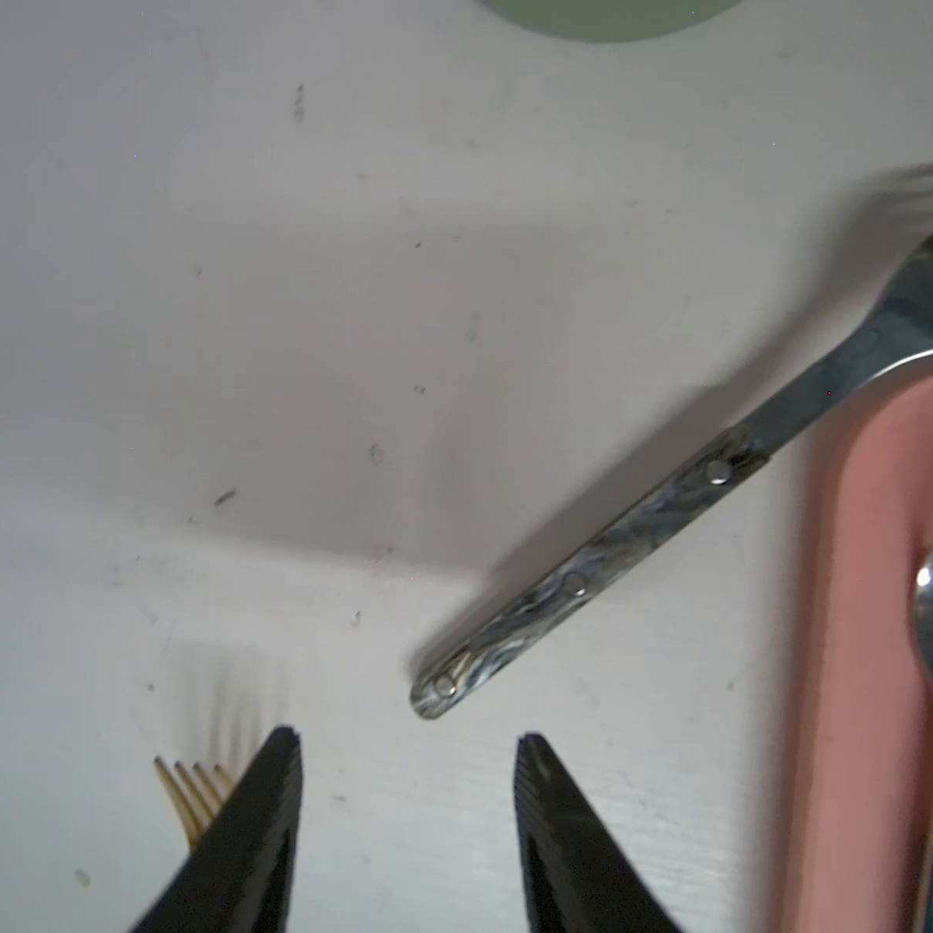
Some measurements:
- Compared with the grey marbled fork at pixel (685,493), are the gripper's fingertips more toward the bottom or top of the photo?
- The gripper's fingertips are closer to the bottom edge than the grey marbled fork at pixel (685,493).
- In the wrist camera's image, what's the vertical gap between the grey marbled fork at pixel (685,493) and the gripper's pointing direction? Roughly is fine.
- A correction of 2 centimetres up.
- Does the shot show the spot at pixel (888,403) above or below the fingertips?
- In the shot, the spot at pixel (888,403) is above the fingertips.
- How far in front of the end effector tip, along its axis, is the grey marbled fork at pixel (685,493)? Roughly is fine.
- About 6 centimetres along the axis.
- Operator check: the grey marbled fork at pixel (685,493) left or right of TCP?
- I'm going with right.
